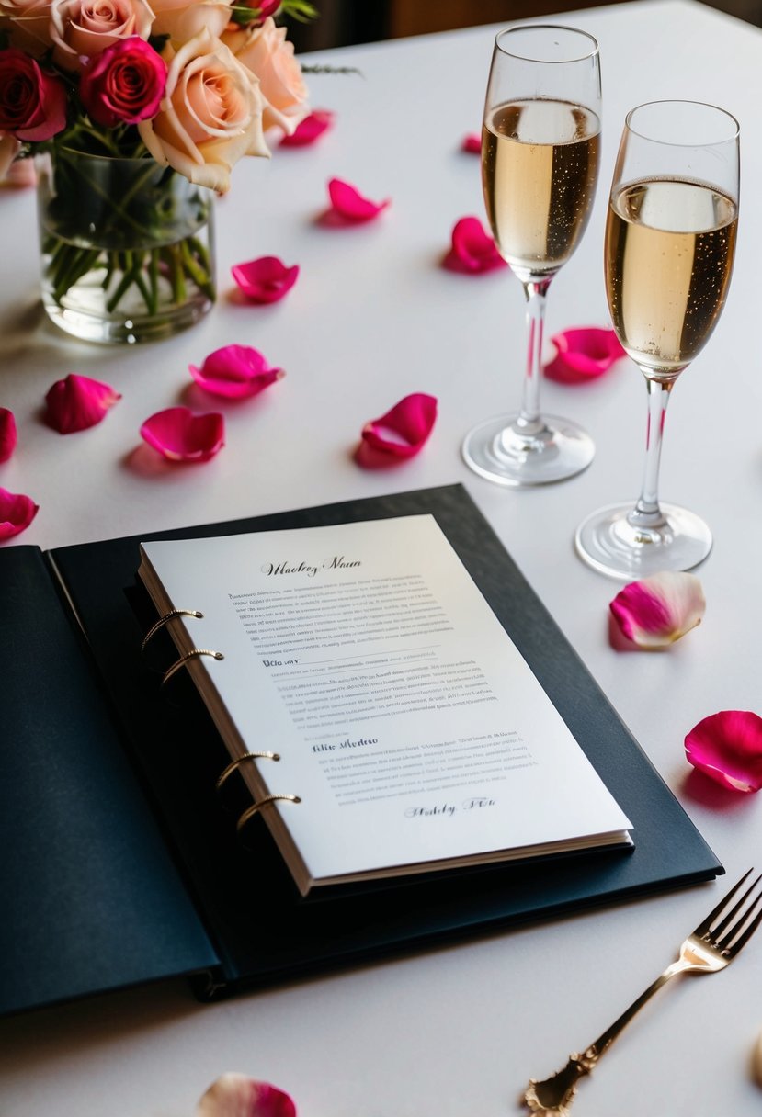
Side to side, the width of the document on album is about 13.6 cm.
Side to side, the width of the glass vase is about 10.8 cm.
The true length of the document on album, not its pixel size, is 23.7 cm.
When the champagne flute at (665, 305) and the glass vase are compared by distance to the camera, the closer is the champagne flute.
